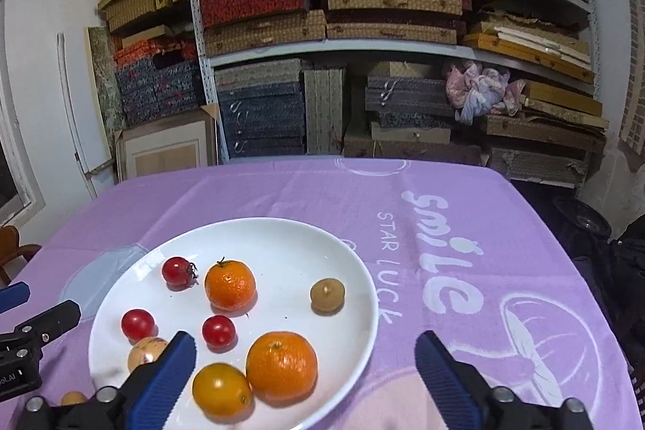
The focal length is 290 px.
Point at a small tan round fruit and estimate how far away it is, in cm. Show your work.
Location: (328, 294)
Edges: (327, 278), (327, 313)
Span in pixels = 313 - 278 = 35 px
Real span: about 3.0 cm
Depth = focal length * real span / span in pixels = 290 * 3.0 / 35 = 24.9 cm
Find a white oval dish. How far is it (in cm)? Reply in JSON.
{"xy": [286, 255], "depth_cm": 30.7}
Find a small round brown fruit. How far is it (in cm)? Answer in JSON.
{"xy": [148, 349], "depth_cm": 18.4}
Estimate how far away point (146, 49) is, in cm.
109.0
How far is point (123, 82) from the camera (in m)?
1.179
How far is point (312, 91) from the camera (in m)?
1.114
